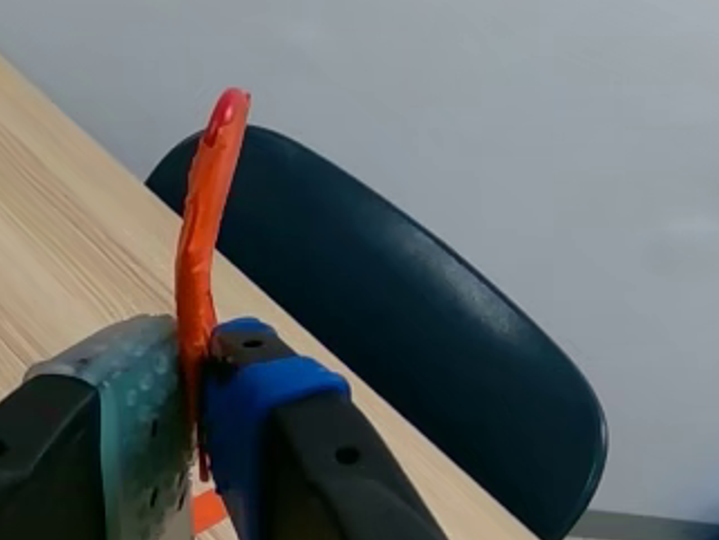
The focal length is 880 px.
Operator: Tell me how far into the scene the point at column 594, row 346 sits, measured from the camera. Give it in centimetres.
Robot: 141.0
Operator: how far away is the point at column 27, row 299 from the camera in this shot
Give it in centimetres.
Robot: 55.1
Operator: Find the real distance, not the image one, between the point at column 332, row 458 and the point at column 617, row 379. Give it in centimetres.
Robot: 146.0
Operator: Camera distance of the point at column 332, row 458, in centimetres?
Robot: 8.9
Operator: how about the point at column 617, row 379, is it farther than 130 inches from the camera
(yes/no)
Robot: no
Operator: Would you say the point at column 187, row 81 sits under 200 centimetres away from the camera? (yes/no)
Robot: yes
